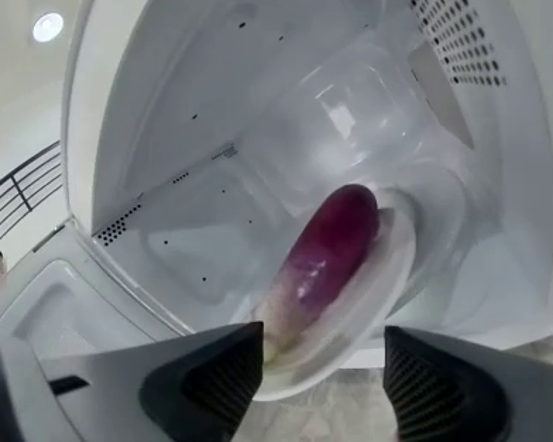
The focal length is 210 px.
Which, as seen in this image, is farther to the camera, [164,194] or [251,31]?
[164,194]

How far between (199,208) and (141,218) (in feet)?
0.274

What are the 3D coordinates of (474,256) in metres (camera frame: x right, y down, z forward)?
(0.111, 0.020, 0.088)

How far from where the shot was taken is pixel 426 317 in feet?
0.291

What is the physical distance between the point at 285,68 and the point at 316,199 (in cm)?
21.5

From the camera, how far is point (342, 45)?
0.210 metres

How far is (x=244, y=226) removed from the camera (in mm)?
348

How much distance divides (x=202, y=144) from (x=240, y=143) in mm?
103

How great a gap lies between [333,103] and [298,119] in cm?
6.0

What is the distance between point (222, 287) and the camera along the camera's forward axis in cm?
27.6

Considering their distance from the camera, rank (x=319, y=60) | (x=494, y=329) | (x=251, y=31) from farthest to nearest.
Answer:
(x=319, y=60) → (x=251, y=31) → (x=494, y=329)

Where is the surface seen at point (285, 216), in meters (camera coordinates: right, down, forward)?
(0.017, -0.008, 0.401)

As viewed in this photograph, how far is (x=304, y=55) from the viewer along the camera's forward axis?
0.214 meters

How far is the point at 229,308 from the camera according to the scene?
10.38 inches

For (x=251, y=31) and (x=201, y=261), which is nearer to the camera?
(x=251, y=31)

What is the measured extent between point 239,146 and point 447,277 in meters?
0.357

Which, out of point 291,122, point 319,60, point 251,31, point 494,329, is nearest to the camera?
point 494,329

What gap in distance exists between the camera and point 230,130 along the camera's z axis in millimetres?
302

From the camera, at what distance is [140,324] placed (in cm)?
19.1

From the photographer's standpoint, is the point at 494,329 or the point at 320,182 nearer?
the point at 494,329

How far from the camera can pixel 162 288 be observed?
0.222 meters

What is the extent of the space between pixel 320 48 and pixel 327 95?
0.073 m

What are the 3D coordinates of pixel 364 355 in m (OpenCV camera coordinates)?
(0.050, 0.081, 0.107)
